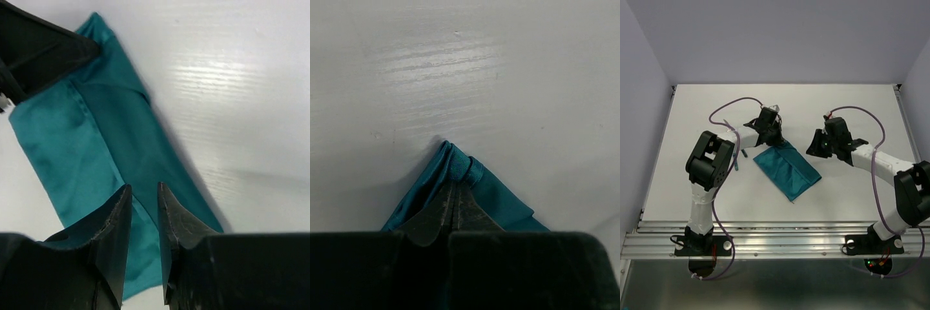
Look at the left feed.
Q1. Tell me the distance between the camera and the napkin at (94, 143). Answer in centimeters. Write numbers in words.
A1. Twenty-five centimetres

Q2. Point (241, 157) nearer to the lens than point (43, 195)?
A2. Yep

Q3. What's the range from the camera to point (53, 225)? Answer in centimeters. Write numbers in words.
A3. Thirty-one centimetres

